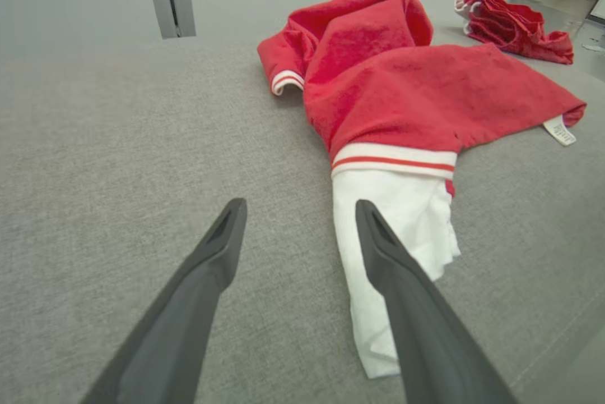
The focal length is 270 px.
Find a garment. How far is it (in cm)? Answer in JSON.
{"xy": [505, 24], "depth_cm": 39.6}
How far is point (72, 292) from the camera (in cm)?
12.4
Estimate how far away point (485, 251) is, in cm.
16.7
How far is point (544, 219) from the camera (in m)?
0.190
